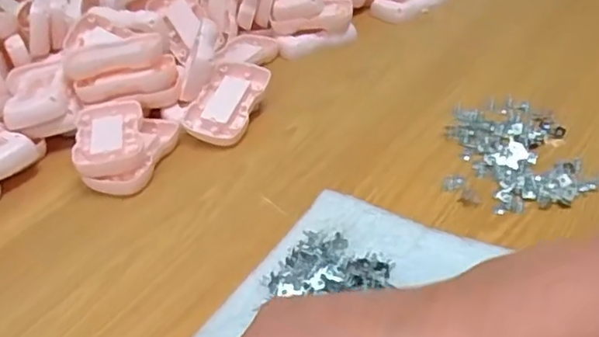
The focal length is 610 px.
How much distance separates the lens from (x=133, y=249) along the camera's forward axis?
1.422 ft

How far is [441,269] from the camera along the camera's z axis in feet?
1.215

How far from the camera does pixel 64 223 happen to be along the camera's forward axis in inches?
18.19

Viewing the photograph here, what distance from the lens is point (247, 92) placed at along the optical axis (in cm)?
55.7

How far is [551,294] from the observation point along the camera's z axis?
216 mm

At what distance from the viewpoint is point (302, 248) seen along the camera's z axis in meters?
0.388

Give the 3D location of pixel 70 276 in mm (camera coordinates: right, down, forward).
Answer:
(-156, 74, 415)

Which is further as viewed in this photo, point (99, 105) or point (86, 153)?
point (99, 105)

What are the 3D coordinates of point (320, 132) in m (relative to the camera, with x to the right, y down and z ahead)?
(0.018, -0.031, 0.526)

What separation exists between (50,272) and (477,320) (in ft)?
1.023

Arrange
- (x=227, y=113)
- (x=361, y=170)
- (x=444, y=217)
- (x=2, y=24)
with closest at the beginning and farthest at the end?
(x=444, y=217)
(x=361, y=170)
(x=227, y=113)
(x=2, y=24)

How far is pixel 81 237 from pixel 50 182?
0.088 meters

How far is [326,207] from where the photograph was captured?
431mm

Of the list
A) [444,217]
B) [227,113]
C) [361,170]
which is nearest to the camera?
[444,217]

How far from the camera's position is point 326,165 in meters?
0.486

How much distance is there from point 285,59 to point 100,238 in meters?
0.295

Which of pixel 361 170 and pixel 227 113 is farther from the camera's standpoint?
pixel 227 113

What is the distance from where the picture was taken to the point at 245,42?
670 mm

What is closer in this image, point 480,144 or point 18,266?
point 18,266

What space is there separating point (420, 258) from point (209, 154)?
0.215m

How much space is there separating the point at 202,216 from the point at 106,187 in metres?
0.086

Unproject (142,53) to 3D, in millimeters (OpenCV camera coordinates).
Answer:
(-145, -107, 563)

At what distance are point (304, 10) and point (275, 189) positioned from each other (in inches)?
10.02
